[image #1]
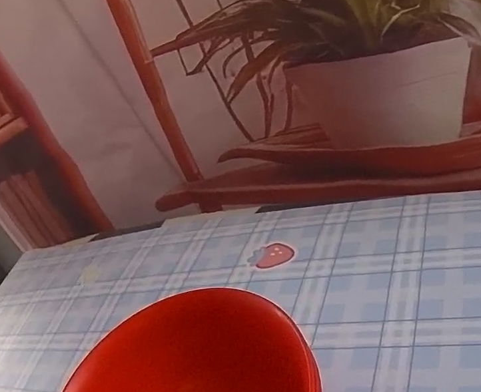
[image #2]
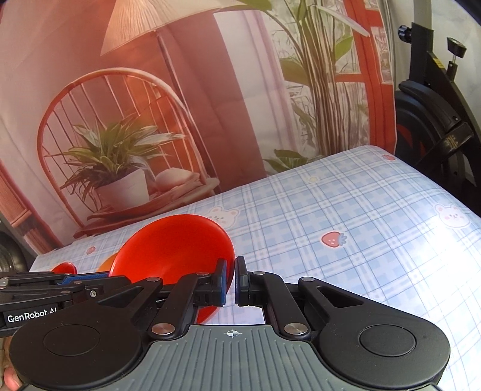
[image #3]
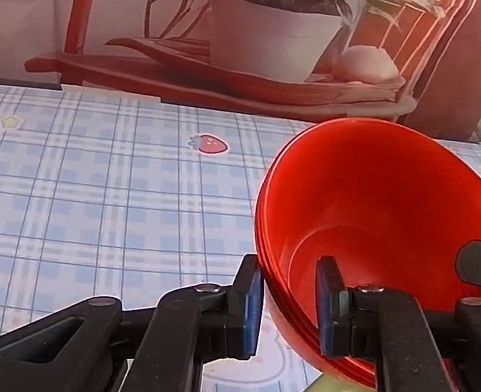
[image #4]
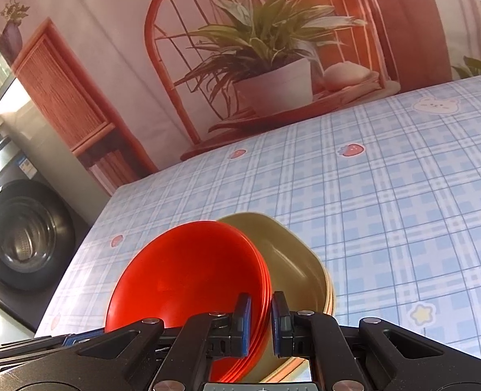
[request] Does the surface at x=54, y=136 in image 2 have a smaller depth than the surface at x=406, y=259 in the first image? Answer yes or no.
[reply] no
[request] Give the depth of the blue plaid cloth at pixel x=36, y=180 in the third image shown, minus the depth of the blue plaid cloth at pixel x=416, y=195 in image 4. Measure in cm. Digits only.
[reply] 8.1
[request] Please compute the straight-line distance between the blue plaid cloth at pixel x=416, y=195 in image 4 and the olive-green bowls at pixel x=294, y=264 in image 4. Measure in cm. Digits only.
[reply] 12.9
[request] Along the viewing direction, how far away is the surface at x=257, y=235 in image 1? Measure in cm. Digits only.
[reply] 34.1
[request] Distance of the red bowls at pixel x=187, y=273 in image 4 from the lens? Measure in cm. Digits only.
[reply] 18.9
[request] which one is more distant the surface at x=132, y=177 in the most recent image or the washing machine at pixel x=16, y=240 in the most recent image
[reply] washing machine at pixel x=16, y=240 in the most recent image
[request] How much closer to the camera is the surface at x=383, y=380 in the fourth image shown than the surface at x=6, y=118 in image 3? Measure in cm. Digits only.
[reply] 29.9
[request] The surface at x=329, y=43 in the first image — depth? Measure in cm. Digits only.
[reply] 36.4
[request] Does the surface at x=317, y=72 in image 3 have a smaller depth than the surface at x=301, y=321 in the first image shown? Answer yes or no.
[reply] no
